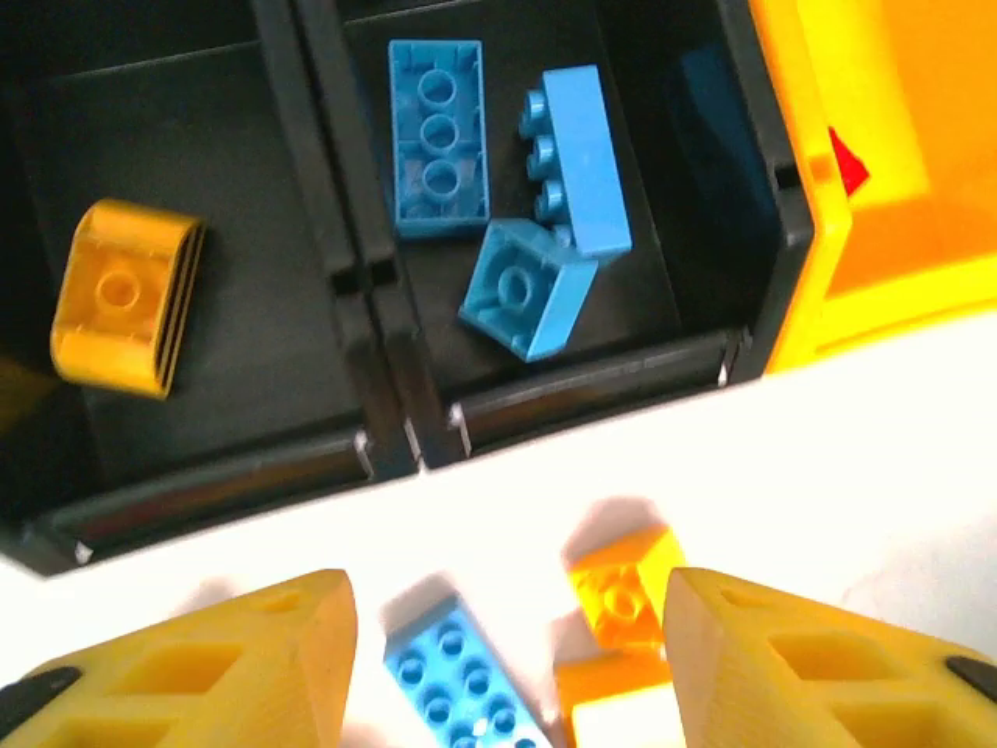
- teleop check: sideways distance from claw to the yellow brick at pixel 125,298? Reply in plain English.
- The lateral shift required before the jaws line up with the yellow brick at pixel 125,298 is 12.4 centimeters to the left.
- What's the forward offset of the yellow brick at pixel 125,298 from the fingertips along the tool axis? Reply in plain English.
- The fingertips would draw level with the yellow brick at pixel 125,298 after a forward move of 11.8 centimeters.
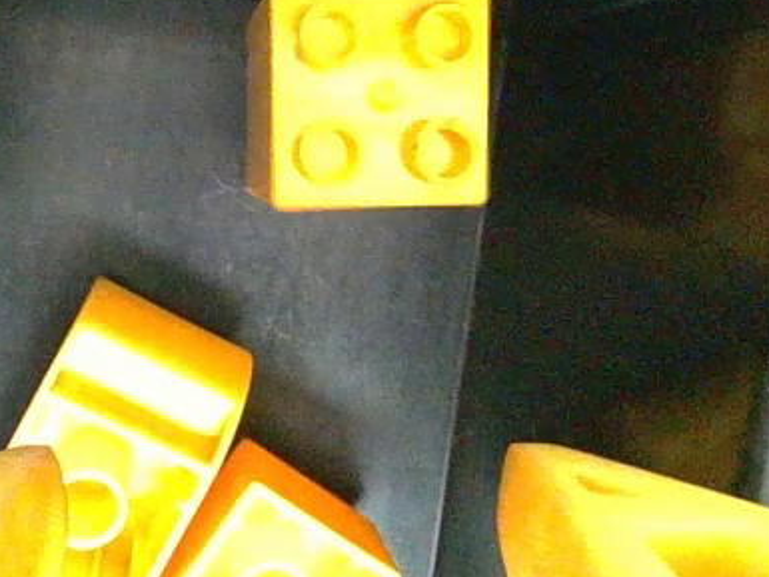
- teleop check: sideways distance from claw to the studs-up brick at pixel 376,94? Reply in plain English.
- The lateral shift required before the jaws line up with the studs-up brick at pixel 376,94 is 1.3 centimeters to the right.
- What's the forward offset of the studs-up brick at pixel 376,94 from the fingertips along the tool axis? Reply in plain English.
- The fingertips would draw level with the studs-up brick at pixel 376,94 after a forward move of 3.6 centimeters.
